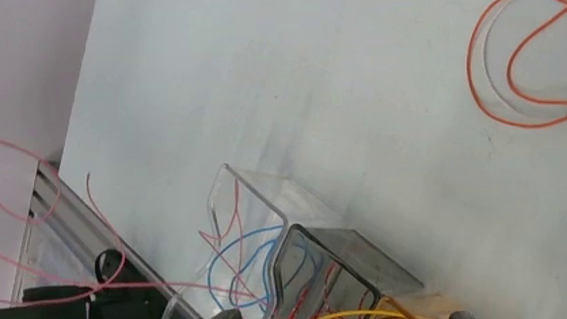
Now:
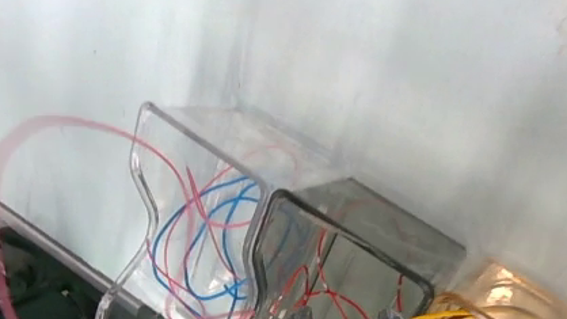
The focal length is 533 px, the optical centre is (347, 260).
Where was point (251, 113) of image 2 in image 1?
[295, 181]
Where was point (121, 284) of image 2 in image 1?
[188, 299]
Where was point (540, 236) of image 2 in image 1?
[473, 279]
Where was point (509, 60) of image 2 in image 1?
[458, 158]
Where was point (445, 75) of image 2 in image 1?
[419, 164]
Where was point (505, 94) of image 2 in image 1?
[455, 179]
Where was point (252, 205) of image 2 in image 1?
hidden
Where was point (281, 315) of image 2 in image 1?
out of view
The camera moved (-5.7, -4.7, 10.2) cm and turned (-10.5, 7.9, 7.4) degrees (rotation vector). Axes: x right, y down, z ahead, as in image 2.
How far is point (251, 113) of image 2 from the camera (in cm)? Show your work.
In image 1: (295, 181)
Lens distortion: small
Corrected for the turn = (295, 181) rotated by (10.5, -7.9, -7.4) degrees = (198, 87)
Shift in x = 198 - 251 = -53 px
Pixels from centre = 198 - 347 = -149 px
Depth = (focal length * move right - pixels from centre * move ahead) / shift = (533 * (-5.7) - (-149) * 10.2) / (-53) = (-3038.1 - (-1519.8)) / (-53) = -1518.3 / (-53) = 28.6 cm
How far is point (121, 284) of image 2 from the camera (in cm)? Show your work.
In image 1: (188, 299)
Lens distortion: small
Corrected for the turn = (188, 299) rotated by (10.5, -7.9, -7.4) degrees = (104, 227)
Shift in y = 227 - 284 = -57 px
Pixels from centre = 227 - 260 = -33 px
Depth = (focal length * move down - pixels from centre * move ahead) / shift = (533 * (-4.7) - (-33) * 10.2) / (-57) = (-2505.1 - (-336.6)) / (-57) = -2168.5 / (-57) = 38.0 cm
